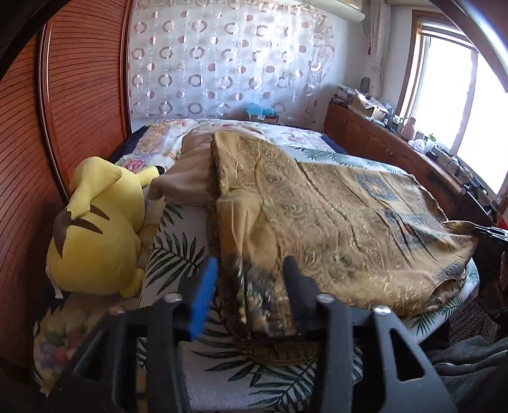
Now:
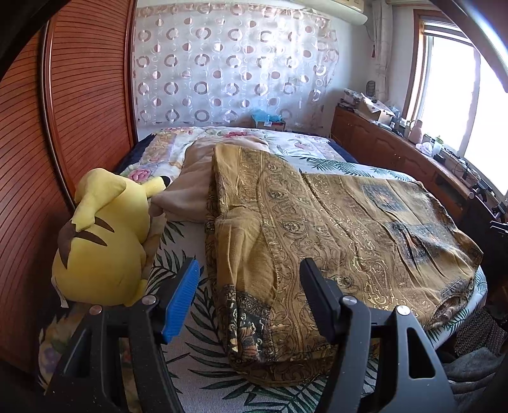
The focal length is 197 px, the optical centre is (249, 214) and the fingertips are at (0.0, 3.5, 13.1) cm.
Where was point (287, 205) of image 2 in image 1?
[285, 188]
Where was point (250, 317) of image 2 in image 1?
[256, 288]
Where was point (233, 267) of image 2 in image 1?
[238, 239]
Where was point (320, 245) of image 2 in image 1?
[318, 224]
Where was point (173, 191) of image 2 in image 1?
[172, 174]
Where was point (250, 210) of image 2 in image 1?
[250, 192]
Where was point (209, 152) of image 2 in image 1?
[207, 139]
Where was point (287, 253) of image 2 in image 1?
[289, 229]
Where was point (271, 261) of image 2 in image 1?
[274, 235]
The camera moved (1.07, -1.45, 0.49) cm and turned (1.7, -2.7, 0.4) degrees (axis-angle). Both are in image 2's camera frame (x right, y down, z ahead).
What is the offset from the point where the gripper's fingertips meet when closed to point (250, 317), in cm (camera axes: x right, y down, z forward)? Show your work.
Same point in image 1: (256, 288)
Lens distortion: too large to triangulate
Estimated depth ≈ 13.6 cm
Right of the camera ≈ 0.1 cm
Down from the camera ≈ 7.9 cm
Offset = (right, down, depth) - fingertips = (0.1, 7.9, 13.6) - (0.0, 3.5, 13.1) = (0.1, 4.4, 0.5) cm
Would the fingertips close on that exact spot? no
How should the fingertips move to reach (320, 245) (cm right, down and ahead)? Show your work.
Same point in image 1: (318, 224)
Lens distortion: small
Without the rotation = (318, 224) rotated by (-1.7, 2.7, -0.4) degrees = (329, 230)
Parallax in y = 230 - 245 = -15 px
Pixels from centre = 230 - 214 = 16 px
Depth = (focal length × move down - pixels from centre × move ahead) / parallax = (197 × (-1.45) - 16 × 0.49) / (-15) = (-285.65 - 7.84) / (-15) = -293.49 / (-15) = 19.6 cm
Right of the camera ≈ 7.5 cm
Down from the camera ≈ 3.2 cm
Offset = (right, down, depth) - fingertips = (7.5, 3.2, 19.6) - (0.0, 3.5, 13.1) = (7.5, -0.3, 6.5) cm
Would the fingertips close on that exact spot? no
